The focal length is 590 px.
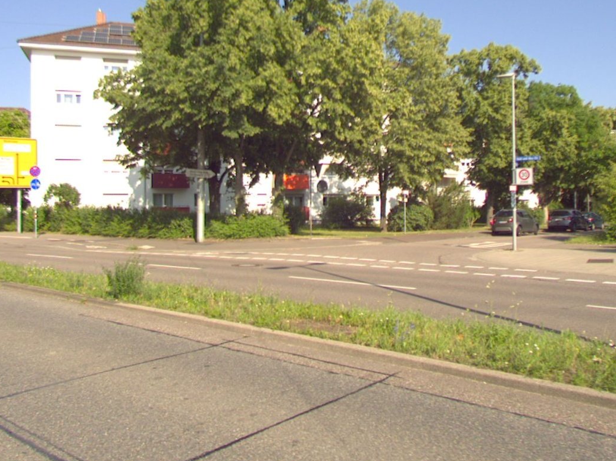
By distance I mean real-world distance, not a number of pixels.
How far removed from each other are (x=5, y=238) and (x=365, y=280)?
84.3ft

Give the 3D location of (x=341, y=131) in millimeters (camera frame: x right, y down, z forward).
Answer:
(1368, -3963, 24243)

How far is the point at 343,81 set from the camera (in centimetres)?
2373

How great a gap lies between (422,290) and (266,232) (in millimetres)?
16277

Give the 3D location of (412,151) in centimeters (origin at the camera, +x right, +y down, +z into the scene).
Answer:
(614, -453, 3491)

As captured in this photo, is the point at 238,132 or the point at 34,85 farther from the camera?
the point at 34,85

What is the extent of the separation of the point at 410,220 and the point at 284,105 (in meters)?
17.8

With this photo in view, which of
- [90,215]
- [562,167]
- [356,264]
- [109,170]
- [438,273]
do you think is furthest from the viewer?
[562,167]

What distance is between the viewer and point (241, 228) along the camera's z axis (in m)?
26.5

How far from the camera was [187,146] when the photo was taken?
3221 cm

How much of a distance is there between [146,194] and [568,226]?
31.5m

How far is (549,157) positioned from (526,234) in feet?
38.1

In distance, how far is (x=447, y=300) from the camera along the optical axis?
32.1 feet

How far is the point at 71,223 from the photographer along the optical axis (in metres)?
33.8

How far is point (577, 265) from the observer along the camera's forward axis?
16.0 meters

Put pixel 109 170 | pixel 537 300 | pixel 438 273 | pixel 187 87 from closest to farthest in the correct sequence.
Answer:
pixel 537 300, pixel 438 273, pixel 187 87, pixel 109 170

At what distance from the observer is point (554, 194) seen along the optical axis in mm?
56341

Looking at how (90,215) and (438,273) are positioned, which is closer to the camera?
(438,273)

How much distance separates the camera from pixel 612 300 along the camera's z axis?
9850 millimetres

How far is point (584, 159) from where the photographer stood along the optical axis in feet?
178

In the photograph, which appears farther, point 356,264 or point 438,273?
point 356,264

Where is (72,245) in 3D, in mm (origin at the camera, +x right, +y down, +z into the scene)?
(-10280, 603, 25806)

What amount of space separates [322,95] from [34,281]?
1513cm
